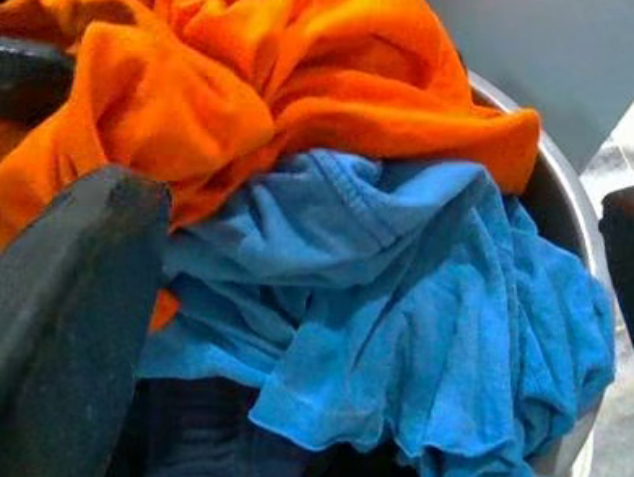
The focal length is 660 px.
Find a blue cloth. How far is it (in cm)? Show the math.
Pixel: (390, 298)
Edges: (321, 448), (467, 163)
Span in the image = sqrt((467 - 321)^2 + (448 - 163)^2) = 320 px
True span ≈ 12.2 cm
Depth = focal length * true span / span in the image = 660 * 12.2 / 320 = 25.2 cm
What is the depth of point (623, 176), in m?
1.033
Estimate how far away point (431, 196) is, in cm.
24.7
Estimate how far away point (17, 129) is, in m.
0.213
